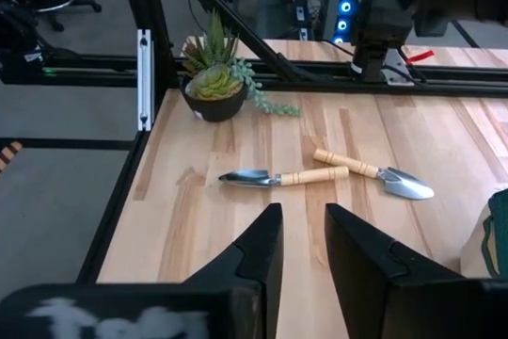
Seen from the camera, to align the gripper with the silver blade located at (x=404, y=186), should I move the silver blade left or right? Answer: left
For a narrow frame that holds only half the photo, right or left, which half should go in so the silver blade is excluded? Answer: left
